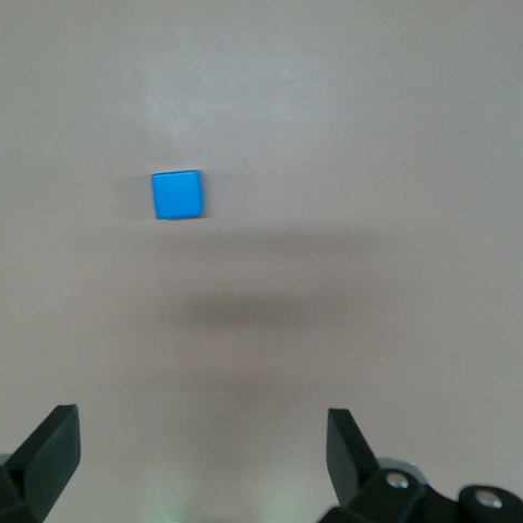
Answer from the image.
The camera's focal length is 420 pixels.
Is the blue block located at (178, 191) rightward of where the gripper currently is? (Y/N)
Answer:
N.
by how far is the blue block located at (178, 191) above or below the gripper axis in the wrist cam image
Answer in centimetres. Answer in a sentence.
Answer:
Go 10.3cm up.
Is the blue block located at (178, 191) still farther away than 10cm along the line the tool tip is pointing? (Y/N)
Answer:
Y.
